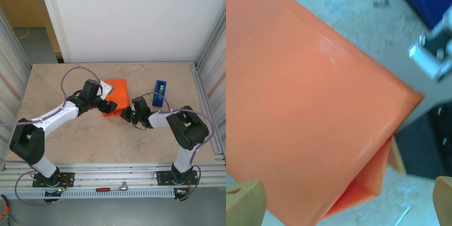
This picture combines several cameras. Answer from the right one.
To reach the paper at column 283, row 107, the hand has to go left.
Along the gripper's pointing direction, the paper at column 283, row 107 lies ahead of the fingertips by 8.7 cm.
